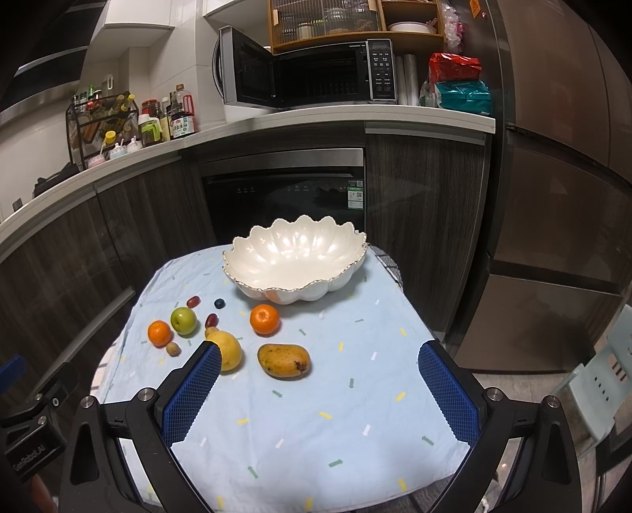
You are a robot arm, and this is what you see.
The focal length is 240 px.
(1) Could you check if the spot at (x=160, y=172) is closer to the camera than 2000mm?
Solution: yes
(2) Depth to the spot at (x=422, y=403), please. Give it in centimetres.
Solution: ~24.1cm
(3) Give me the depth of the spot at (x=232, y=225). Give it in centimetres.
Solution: ~84.7cm
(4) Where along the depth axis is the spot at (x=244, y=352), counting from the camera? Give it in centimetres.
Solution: ~33.9cm
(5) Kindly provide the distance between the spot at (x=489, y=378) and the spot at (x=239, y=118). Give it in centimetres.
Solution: ~143.3cm
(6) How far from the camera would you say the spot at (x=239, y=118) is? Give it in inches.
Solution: ~32.7in
